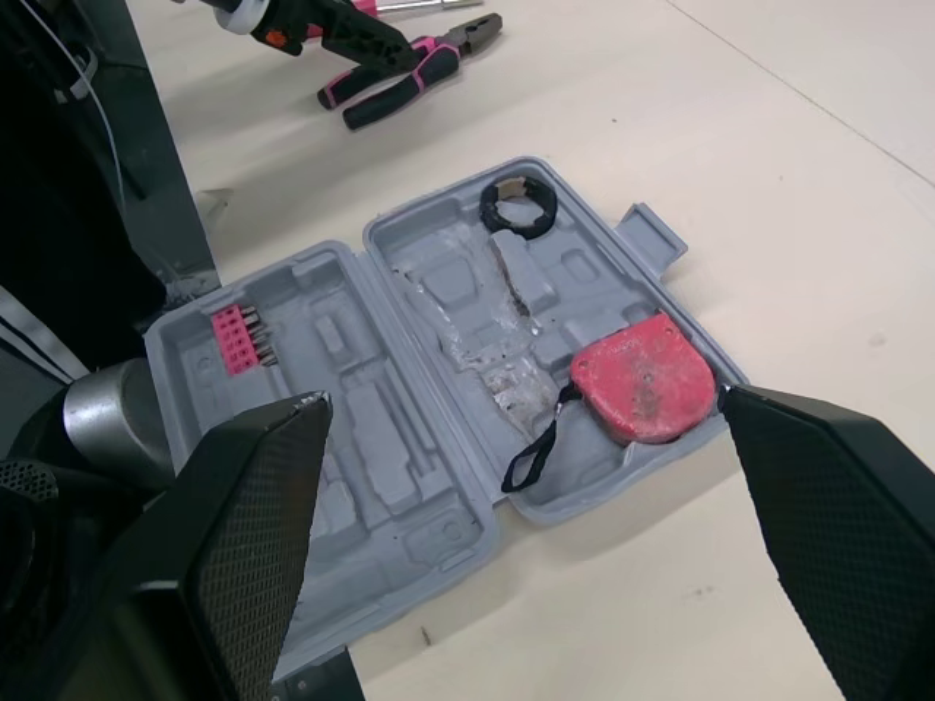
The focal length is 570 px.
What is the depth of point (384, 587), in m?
0.240
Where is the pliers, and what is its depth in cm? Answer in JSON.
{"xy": [440, 51], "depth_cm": 44.4}
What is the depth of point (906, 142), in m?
0.358
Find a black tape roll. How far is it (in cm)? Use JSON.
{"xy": [520, 186], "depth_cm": 34.8}
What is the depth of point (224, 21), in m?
0.364
